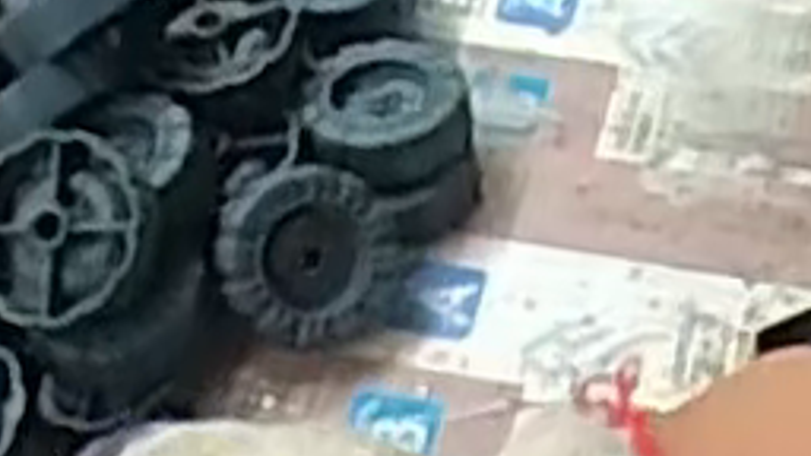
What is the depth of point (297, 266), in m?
0.428
